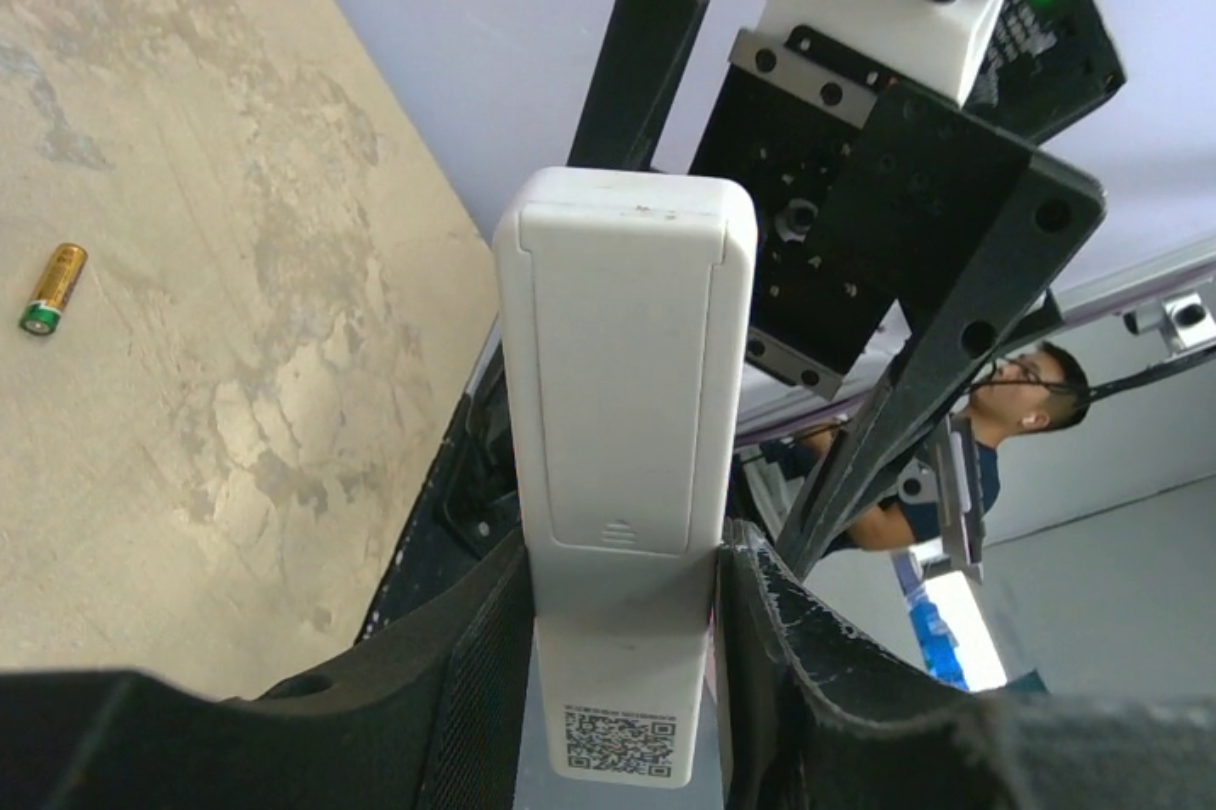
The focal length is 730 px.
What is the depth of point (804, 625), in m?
0.09
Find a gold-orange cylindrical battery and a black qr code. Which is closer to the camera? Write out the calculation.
Gold-orange cylindrical battery: pixel (68, 258), depth ≈ 29.1 cm
Black qr code: pixel (619, 742), depth ≈ 16.5 cm
Depths: 16.5 < 29.1
Closer to the camera: black qr code
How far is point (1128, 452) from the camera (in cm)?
314.8
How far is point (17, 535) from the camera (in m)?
0.25
